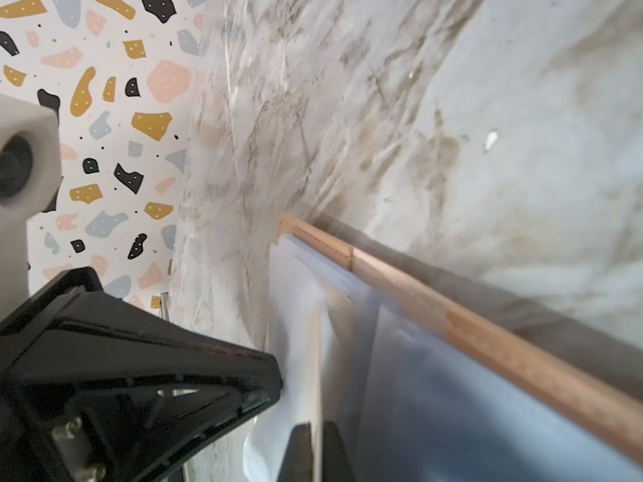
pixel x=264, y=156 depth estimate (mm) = 224
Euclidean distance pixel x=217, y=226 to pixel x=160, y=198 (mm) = 337
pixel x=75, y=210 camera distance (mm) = 569
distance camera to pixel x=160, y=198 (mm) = 607
